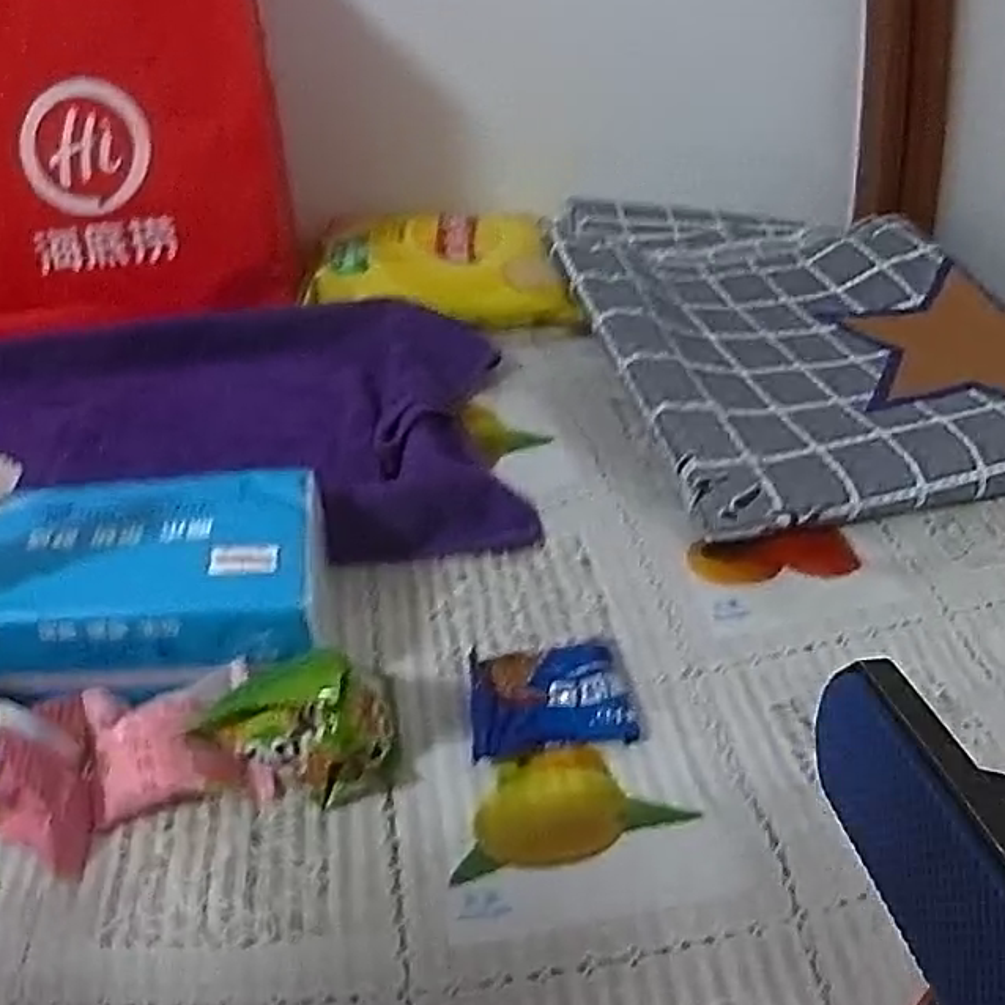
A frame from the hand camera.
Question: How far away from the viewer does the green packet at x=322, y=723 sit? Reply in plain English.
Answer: Measured from the camera, the green packet at x=322, y=723 is 30.8cm away.

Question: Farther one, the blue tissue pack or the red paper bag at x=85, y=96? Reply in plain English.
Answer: Looking at the blue tissue pack and the red paper bag at x=85, y=96, the one further back is the red paper bag.

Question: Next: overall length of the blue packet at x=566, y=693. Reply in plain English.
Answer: The longest side of the blue packet at x=566, y=693 is approximately 6.0cm.

